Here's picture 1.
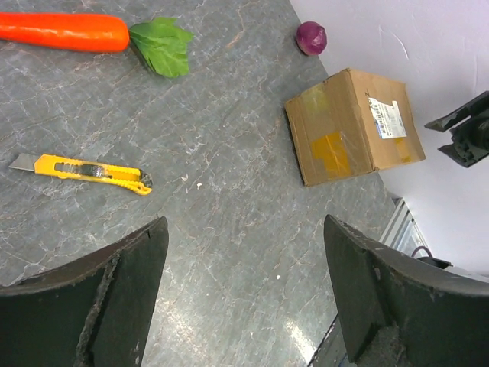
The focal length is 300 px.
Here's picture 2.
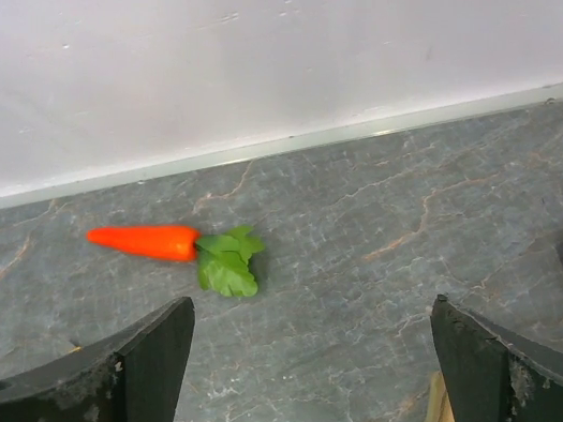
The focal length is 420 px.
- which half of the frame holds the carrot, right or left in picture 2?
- Left.
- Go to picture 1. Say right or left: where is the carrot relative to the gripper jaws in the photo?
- Left.
